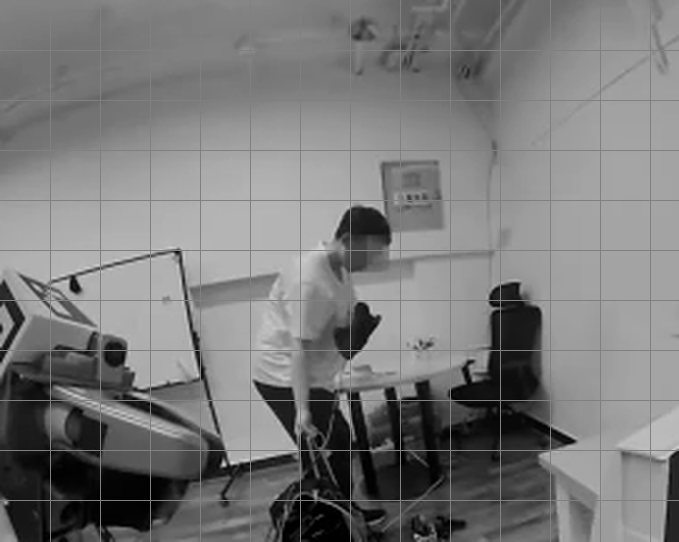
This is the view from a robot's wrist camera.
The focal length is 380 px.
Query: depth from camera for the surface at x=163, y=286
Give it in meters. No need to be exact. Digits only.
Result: 2.9
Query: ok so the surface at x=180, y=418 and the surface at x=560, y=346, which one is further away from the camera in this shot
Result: surface at x=560, y=346
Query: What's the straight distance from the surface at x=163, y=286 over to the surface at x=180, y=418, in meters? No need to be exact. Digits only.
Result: 2.9
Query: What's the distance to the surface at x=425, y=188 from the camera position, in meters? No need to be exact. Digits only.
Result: 3.1
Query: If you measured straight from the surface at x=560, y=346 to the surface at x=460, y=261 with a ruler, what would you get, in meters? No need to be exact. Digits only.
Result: 1.2
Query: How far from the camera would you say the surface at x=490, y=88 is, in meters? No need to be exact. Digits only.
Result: 3.1
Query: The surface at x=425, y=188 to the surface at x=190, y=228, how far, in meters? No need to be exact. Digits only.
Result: 1.8
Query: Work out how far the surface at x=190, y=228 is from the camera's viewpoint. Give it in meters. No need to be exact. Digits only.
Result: 3.0
